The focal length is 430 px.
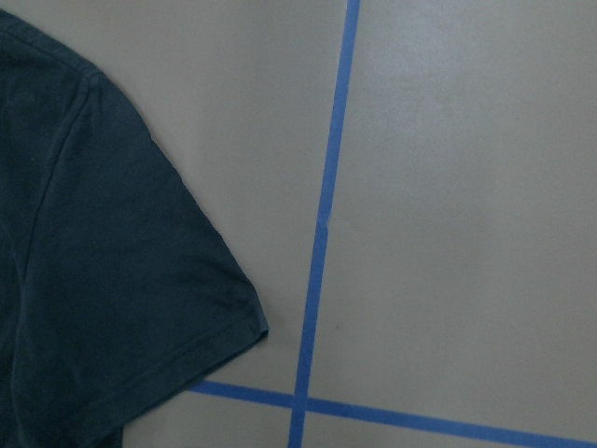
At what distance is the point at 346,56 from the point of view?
342 millimetres

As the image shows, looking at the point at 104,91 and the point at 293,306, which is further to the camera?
the point at 104,91

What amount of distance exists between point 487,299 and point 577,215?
3.53 inches

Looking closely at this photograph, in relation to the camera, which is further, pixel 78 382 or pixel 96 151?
pixel 96 151

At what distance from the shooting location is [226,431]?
31.5 cm

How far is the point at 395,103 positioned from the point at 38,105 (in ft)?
0.959

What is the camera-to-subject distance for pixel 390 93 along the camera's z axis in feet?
1.099

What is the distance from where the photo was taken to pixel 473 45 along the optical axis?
13.14 inches

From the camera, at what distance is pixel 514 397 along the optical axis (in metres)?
0.300

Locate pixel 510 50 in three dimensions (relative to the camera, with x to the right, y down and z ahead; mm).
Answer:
(162, -132, 330)

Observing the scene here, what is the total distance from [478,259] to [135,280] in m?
0.259

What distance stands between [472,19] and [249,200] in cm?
22.4

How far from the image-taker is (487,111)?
326mm

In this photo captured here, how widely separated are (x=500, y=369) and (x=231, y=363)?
0.193 m

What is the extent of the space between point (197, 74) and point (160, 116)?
0.045 m

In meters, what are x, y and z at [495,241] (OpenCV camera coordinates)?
(0.143, 0.014, 0.314)

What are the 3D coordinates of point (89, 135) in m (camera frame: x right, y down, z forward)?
(-0.171, -0.071, 0.351)

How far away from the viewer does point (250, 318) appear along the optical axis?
1.056ft

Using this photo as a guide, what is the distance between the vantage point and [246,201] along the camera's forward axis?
335 mm

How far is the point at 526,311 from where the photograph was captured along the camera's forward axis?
0.306 m
